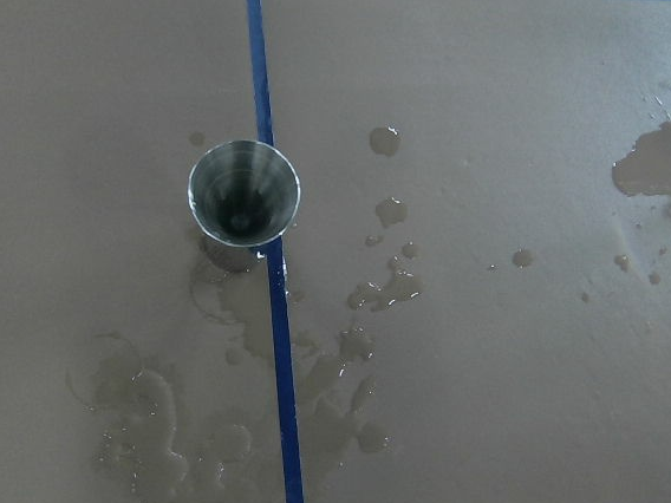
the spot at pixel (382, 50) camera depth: 0.390 meters
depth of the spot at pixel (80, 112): 0.339 meters
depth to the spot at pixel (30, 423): 0.308 meters
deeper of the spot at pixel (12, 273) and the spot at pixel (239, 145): The spot at pixel (12, 273)
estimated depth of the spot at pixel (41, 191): 0.328 meters
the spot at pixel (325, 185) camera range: 0.366 meters
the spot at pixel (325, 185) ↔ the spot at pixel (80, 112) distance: 0.161 meters
